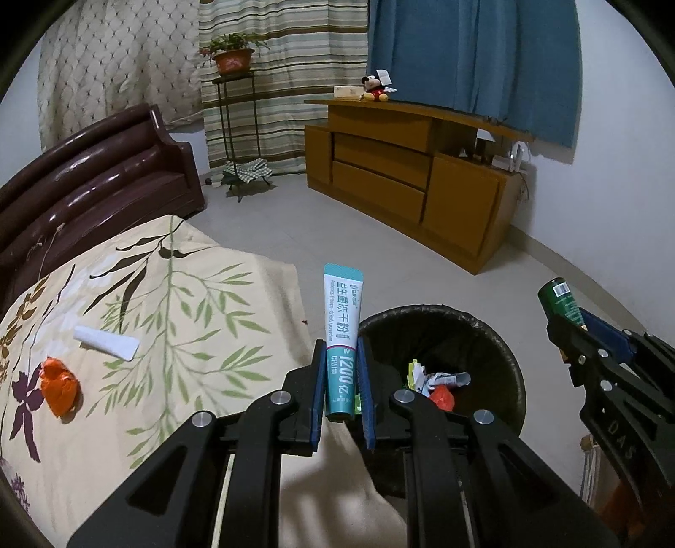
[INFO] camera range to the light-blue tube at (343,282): 14.4 cm
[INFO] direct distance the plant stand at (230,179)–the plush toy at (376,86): 121.4 cm
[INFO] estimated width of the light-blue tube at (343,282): 1.4 cm
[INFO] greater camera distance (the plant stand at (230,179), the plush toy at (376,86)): The plant stand
